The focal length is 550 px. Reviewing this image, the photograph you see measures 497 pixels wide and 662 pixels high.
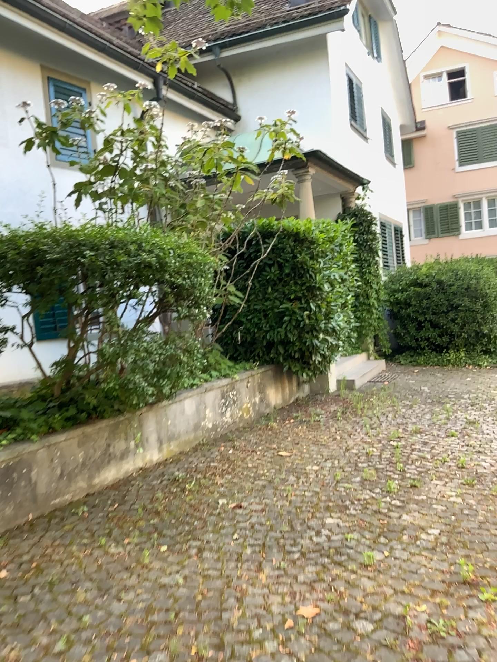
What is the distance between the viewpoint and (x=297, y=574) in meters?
2.73

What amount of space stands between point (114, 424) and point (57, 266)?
1409mm

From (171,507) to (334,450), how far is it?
1.78 metres

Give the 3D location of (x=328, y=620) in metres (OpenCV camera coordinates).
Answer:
(0.34, 1.25, 2.33)

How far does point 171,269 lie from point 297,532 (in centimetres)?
206

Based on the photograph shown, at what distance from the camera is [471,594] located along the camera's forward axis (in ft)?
8.17

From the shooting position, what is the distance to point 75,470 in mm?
4027

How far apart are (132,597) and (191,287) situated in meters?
2.45

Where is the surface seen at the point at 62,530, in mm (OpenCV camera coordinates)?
(-1126, 1256, 3365)

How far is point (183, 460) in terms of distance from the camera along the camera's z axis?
478 cm

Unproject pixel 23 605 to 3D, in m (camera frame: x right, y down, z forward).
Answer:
(-1.01, 1.27, 2.50)

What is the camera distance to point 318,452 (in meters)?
4.89

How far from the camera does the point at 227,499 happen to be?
12.6ft

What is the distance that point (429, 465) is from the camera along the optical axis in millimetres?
4418

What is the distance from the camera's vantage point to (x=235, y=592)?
2.57 meters

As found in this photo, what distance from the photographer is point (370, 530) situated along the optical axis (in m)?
3.25

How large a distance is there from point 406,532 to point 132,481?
2.13 meters
